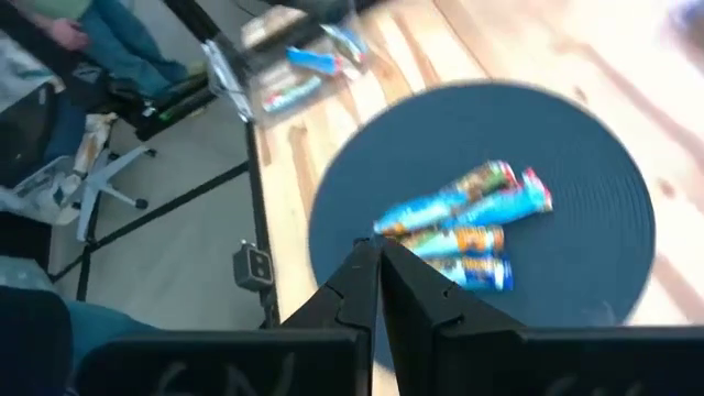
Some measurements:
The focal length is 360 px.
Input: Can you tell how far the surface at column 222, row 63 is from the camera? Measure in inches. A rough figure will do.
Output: 25
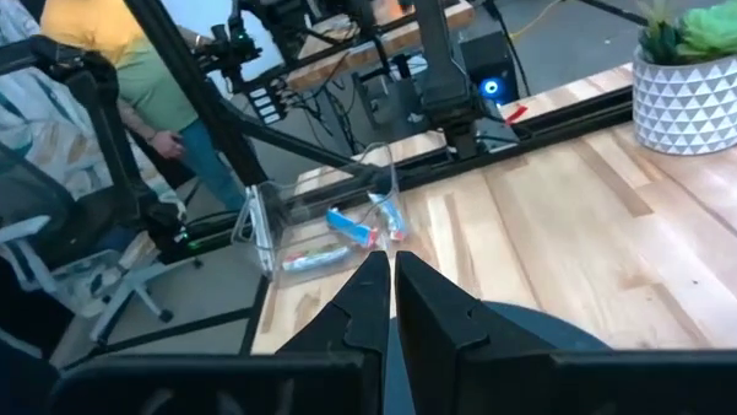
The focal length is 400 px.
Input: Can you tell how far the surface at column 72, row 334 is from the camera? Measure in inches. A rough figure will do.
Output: 89
